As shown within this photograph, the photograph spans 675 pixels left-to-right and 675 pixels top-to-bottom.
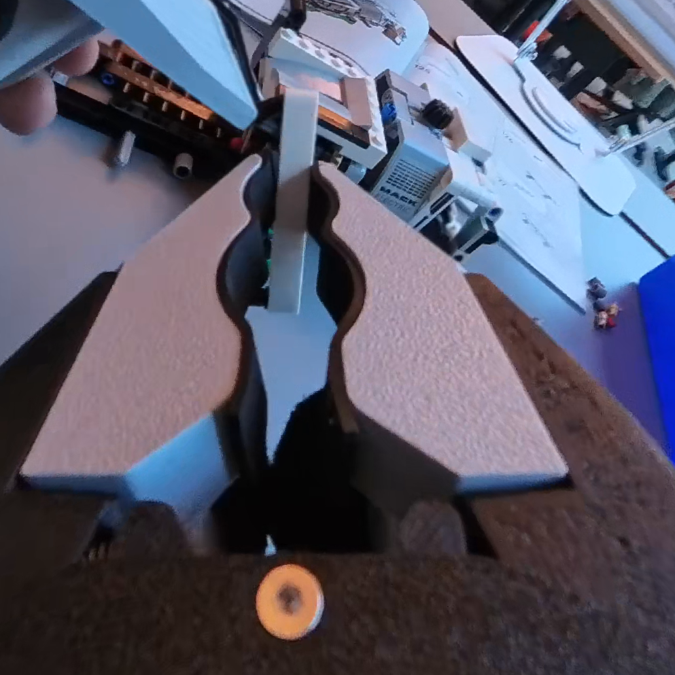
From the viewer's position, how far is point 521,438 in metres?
0.074

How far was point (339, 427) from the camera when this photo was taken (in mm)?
76

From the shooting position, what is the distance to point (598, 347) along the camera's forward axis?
0.366m

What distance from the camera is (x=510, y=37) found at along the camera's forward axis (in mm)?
1380

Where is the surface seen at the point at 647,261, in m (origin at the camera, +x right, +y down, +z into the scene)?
(0.272, -0.073, 0.501)

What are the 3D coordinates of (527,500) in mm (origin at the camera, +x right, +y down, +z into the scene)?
(21, 17, 69)

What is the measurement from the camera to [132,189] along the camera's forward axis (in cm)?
19.9

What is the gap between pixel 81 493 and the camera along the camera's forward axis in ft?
0.217

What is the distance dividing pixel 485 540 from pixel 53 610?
0.043 meters

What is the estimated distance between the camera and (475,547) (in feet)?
0.222

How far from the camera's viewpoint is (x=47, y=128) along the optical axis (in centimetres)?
18.6

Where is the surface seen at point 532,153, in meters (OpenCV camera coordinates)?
(0.167, -0.162, 0.463)

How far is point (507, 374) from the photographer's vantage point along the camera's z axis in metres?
0.081
